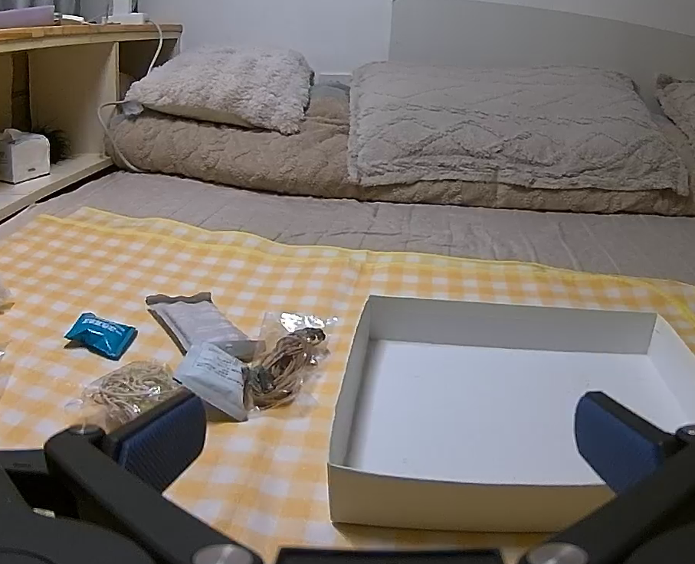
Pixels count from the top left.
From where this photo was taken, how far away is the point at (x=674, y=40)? 1233 mm
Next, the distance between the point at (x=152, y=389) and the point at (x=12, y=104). 1015 mm
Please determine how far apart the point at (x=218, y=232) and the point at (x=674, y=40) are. 1256 mm
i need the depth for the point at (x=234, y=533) 341 mm
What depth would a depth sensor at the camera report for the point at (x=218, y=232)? 853 mm
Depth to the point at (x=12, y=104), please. 1095 mm
